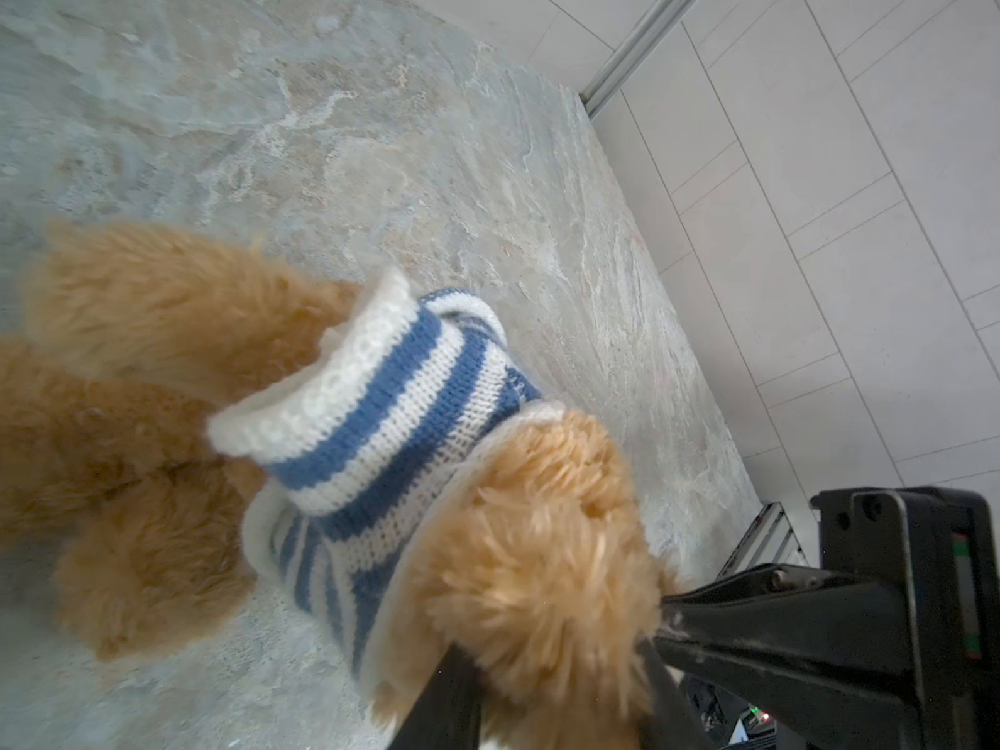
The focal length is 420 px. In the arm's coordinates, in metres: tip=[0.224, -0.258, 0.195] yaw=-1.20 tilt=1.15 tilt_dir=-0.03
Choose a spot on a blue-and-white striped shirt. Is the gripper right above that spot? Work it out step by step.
Blue-and-white striped shirt: at (383, 419)
Going straight down, the gripper lands at: (301, 662)
Offset right in the image: about -0.042 m (measured parallel to the ground, though from here the point appears right of the landing spot)
Offset up in the image: about 0.041 m
Image right, in the arm's axes = (cos(yaw), sin(yaw)) = (cos(-1.20), sin(-1.20)) = (0.362, -0.932)
Image up, in the arm's axes = (-sin(yaw), cos(yaw)) = (0.932, 0.362)
Move = offset right * image right + offset up * image up = -0.042 * (0.362, -0.932) + 0.041 * (0.932, 0.362) = (0.023, 0.054) m
Goal = tip + move = (0.224, -0.258) + (0.023, 0.054) = (0.247, -0.204) m
Distance to move = sqrt(0.023^2 + 0.054^2) = 0.059 m
Lined up (within 0.02 m)? 0.059 >= 0.02, so no
